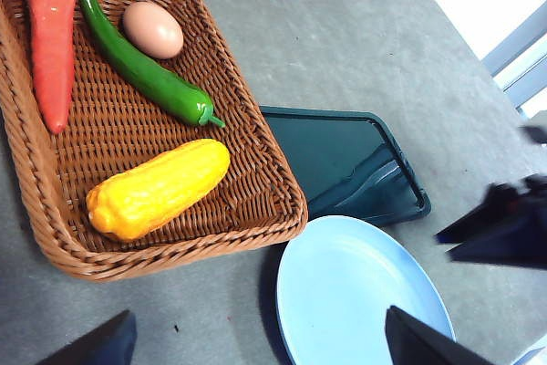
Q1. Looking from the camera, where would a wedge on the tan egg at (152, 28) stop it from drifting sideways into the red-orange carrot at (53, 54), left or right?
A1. left

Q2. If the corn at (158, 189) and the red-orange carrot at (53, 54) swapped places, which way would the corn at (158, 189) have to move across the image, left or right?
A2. left

